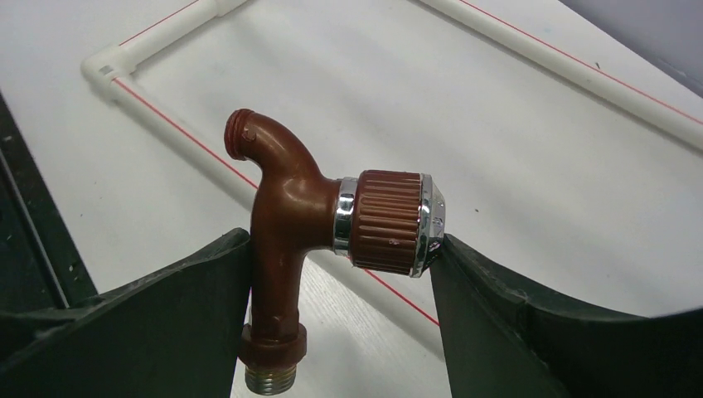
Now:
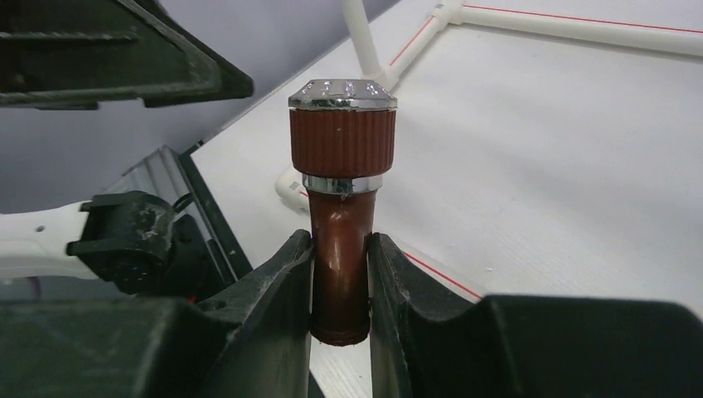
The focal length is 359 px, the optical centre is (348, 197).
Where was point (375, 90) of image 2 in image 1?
moved
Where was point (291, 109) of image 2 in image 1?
moved
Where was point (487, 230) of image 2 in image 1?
hidden
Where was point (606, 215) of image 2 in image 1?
[409, 157]
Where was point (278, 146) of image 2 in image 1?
[99, 27]
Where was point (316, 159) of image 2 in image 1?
moved
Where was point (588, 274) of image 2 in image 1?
hidden
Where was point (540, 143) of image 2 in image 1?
[373, 88]
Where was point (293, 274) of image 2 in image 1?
on the gripper
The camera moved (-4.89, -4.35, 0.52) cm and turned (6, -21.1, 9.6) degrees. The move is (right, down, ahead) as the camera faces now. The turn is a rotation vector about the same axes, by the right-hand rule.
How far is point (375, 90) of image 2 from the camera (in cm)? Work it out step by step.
Match in image 1: it moved, so can't triangulate
Depth by eye: about 11.2 cm
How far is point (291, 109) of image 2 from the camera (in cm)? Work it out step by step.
Match in image 1: it moved, so can't triangulate
Depth by eye: about 11.5 cm
